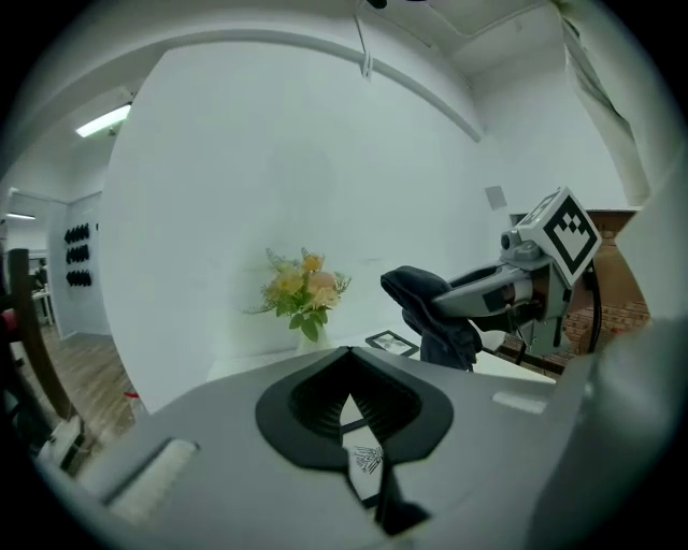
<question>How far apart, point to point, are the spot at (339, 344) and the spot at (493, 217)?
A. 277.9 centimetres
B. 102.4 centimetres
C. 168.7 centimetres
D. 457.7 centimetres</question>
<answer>C</answer>
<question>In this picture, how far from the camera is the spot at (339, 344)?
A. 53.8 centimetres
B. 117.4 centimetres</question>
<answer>A</answer>
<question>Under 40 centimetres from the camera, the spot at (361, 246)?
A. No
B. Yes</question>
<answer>A</answer>
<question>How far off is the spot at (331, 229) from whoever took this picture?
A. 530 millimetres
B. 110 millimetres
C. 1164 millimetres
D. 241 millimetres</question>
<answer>A</answer>
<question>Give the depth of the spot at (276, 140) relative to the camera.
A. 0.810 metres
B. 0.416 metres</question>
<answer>B</answer>
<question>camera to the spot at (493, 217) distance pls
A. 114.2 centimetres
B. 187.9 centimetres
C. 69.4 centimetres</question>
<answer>A</answer>
